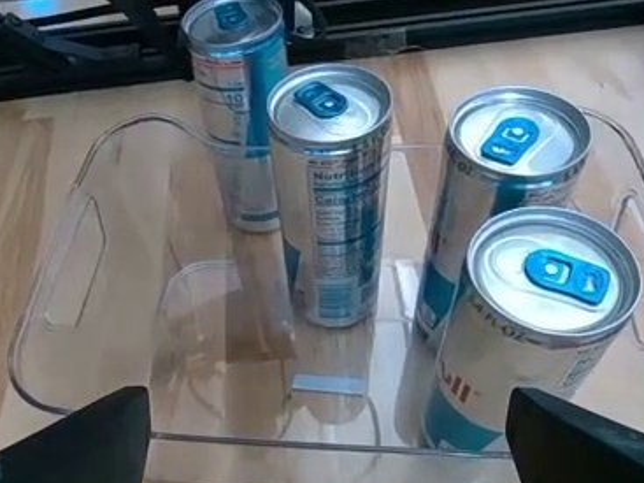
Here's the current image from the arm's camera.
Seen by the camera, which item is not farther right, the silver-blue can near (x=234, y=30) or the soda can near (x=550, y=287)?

the silver-blue can

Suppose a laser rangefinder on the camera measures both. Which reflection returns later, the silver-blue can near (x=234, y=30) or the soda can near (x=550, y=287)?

the silver-blue can

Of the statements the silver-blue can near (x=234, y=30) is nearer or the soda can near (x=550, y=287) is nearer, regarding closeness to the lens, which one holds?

the soda can is nearer

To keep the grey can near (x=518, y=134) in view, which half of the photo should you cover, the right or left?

left

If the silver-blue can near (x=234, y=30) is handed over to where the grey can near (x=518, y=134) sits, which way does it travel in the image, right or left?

right

